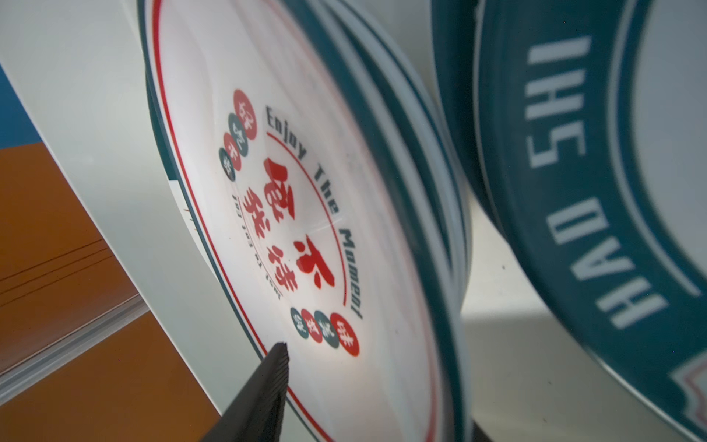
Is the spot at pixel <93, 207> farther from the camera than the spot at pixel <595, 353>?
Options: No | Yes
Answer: Yes
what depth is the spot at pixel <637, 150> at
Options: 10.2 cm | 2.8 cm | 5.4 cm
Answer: 5.4 cm
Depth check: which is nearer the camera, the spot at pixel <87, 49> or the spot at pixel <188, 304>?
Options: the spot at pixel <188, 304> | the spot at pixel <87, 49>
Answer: the spot at pixel <87, 49>
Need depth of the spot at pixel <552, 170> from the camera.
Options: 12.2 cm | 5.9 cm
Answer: 5.9 cm
